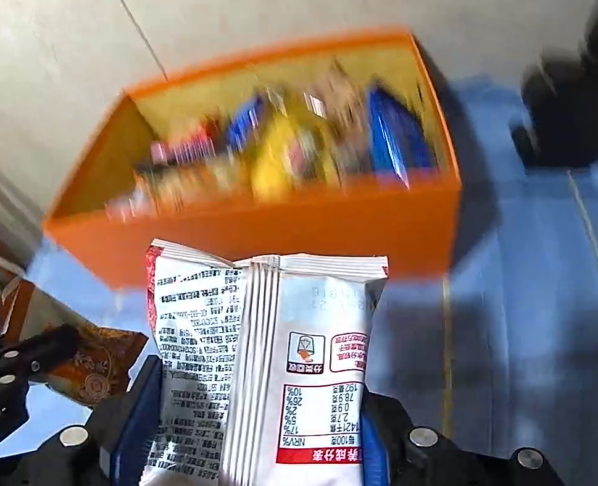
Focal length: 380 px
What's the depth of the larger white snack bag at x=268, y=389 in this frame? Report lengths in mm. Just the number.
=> 100
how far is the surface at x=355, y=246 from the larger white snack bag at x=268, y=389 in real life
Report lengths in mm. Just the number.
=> 174
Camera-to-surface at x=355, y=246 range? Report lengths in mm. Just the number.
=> 263
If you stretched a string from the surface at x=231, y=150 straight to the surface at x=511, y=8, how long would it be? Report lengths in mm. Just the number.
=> 319
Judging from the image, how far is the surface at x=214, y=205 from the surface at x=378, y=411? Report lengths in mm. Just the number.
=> 180
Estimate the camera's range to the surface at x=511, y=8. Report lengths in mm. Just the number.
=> 278
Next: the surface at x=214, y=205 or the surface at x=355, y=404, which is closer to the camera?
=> surface at x=355, y=404
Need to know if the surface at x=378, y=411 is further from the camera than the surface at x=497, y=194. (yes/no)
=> No.
